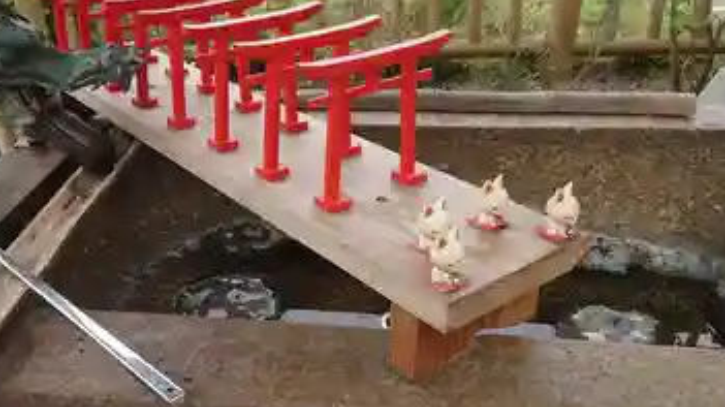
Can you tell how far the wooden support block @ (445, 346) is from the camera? Looks like 152.0 centimeters.
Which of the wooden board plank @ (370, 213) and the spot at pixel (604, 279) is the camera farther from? It would be the spot at pixel (604, 279).
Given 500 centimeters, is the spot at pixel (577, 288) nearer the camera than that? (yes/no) Yes
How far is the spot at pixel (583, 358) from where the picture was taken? Around 152.3 centimeters.
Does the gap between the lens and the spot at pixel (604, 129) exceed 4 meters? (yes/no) No
